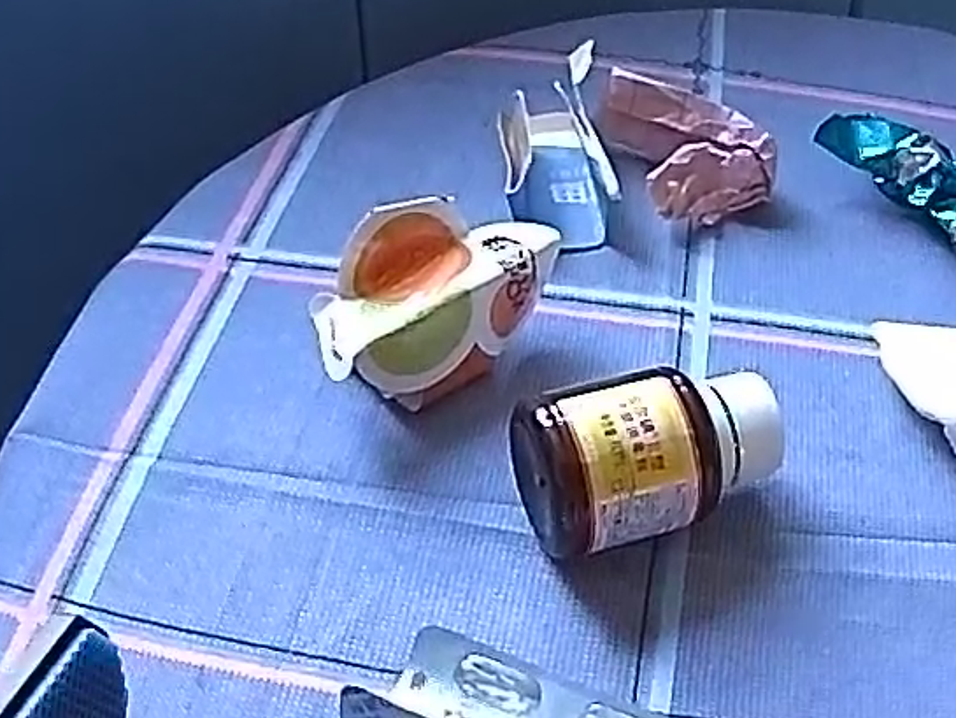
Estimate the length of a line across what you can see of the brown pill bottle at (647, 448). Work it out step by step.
True span ≈ 4.3 cm
Edges: (627, 373), (671, 534)
Span in the image = √((671 − 627)² + (534 − 373)²) = 167 px
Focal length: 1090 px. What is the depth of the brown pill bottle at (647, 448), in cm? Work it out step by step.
Distance from the camera = focal length × true span ÷ span in the image = 1090 × 4.3 ÷ 167 = 28.1 cm
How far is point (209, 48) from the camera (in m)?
0.508
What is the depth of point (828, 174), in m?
0.422
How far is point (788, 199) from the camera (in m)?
0.411
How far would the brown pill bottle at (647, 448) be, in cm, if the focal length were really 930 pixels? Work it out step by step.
Distance from the camera = focal length × true span ÷ span in the image = 930 × 4.3 ÷ 167 = 23.9 cm
